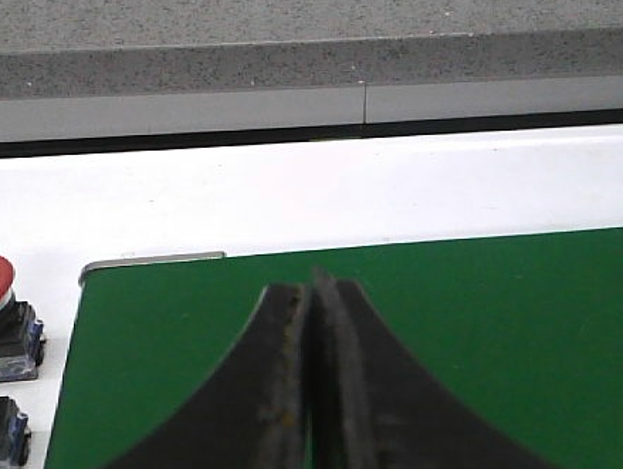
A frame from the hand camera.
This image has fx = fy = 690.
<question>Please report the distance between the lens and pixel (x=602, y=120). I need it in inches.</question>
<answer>22.8 inches</answer>
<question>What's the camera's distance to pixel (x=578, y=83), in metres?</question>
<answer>0.549 metres</answer>
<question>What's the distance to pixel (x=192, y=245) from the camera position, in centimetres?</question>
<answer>48.6 centimetres</answer>
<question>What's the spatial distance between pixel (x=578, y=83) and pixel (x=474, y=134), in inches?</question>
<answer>3.5 inches</answer>
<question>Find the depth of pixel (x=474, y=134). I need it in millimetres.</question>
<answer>570 millimetres</answer>
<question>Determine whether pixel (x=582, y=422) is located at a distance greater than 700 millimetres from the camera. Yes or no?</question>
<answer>no</answer>
